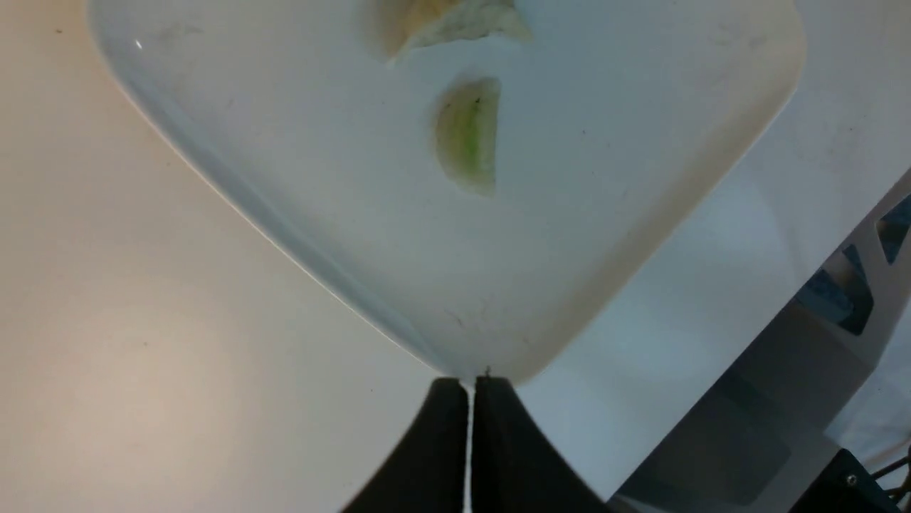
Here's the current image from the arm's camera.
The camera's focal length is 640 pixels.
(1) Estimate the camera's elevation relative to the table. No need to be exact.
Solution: 268 millimeters
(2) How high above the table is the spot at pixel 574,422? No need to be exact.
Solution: 0 millimeters
